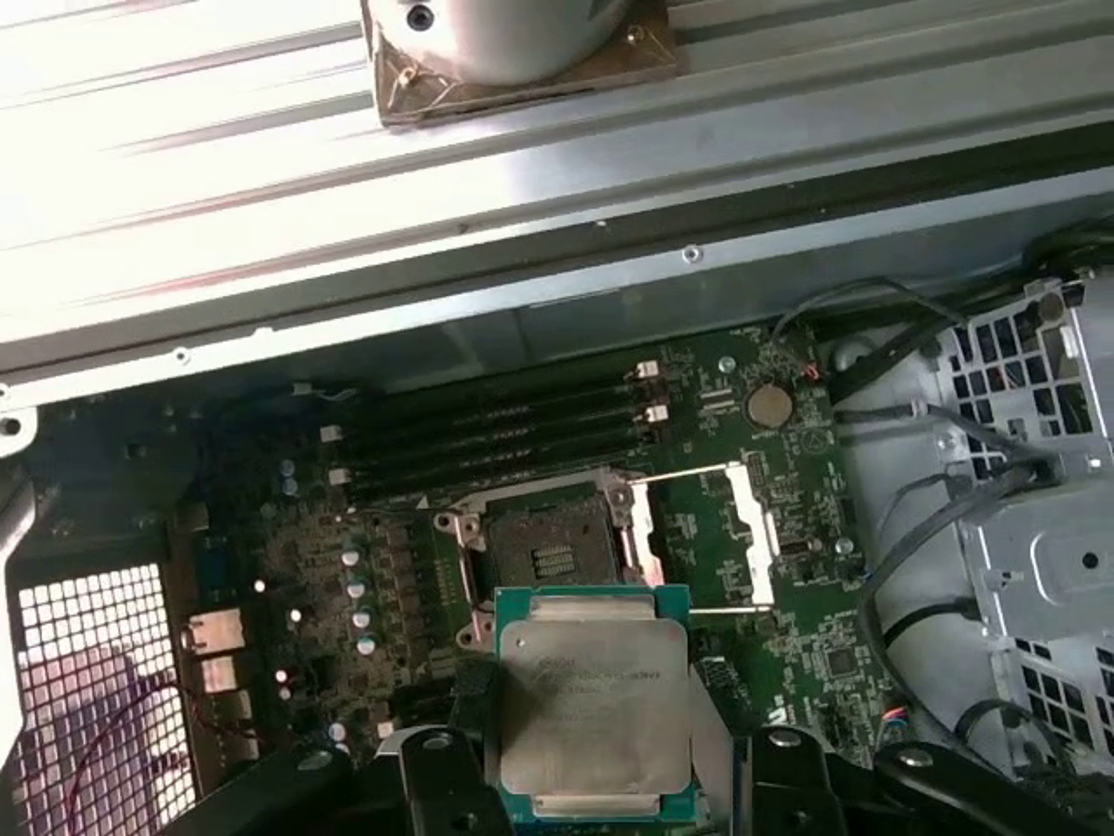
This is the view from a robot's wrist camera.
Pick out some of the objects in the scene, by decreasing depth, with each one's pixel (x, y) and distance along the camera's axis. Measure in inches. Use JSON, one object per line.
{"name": "black cable", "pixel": [871, 368], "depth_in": 13.2}
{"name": "green motherboard", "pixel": [368, 539], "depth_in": 12.8}
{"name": "black cable", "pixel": [965, 606], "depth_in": 12.7}
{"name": "metal CPU socket", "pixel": [571, 542], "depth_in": 12.6}
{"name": "black cable", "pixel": [989, 288], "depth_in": 12.4}
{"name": "black cable", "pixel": [930, 303], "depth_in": 12.1}
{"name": "black cable", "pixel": [987, 436], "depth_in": 12.0}
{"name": "black cable", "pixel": [975, 713], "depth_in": 11.9}
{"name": "black cable", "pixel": [1069, 242], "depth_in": 10.2}
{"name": "black cable", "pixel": [72, 800], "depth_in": 8.9}

